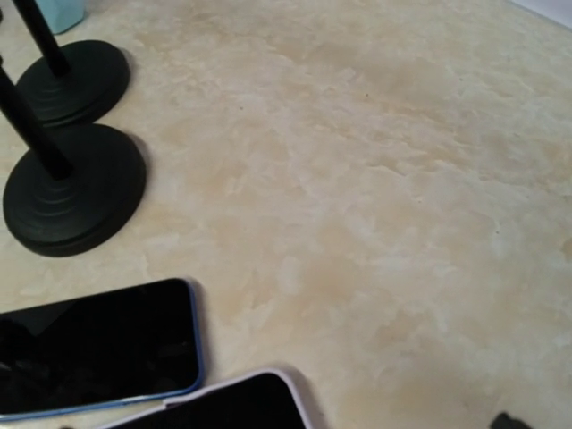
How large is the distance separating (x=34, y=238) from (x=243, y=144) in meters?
0.164

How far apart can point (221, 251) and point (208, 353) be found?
0.067m

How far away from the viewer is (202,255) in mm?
291

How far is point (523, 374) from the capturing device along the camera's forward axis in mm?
234

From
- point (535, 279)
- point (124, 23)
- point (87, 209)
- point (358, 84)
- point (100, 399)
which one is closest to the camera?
point (100, 399)

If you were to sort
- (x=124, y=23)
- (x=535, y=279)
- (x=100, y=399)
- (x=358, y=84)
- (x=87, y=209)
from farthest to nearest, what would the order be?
(x=124, y=23) → (x=358, y=84) → (x=87, y=209) → (x=535, y=279) → (x=100, y=399)

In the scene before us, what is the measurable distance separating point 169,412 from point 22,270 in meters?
0.153

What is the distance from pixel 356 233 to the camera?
0.291 m

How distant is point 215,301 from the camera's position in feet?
0.896

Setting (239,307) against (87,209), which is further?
(87,209)

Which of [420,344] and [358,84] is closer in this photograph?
[420,344]

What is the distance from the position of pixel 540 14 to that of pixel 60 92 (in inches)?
18.46

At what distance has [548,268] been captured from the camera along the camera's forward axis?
26.7cm

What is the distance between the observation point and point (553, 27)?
0.395m

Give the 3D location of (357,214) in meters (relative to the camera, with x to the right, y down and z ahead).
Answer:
(0.050, 0.000, 0.298)

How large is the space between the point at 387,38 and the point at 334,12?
0.063 meters

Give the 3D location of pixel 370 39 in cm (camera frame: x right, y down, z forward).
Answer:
(8.0, -15.8, 39.4)

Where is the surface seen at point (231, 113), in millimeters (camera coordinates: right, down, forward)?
(-39, -80, 355)

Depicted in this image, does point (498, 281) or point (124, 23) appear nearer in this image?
point (498, 281)

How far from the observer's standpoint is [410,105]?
347 millimetres

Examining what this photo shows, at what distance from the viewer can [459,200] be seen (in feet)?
0.978

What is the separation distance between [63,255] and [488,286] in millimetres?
280

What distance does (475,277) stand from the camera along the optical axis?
26.8 cm
